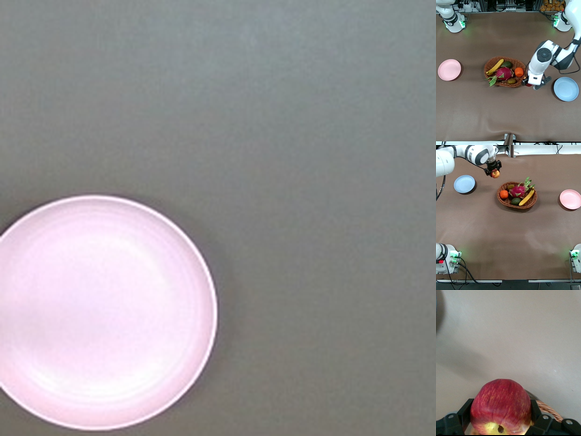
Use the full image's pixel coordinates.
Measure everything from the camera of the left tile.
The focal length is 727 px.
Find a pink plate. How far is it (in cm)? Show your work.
Location: (92, 313)
Edges: (10, 228), (179, 397)
Apparent span = √((179 - 10)² + (397 - 228)²) = 239 px
Real span ≈ 19.7 cm
Distance = focal length × real span / apparent span = 727 × 19.7 / 239 = 59.9 cm
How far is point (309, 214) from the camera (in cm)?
59.3
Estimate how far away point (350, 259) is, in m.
0.601
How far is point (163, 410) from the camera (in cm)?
62.9
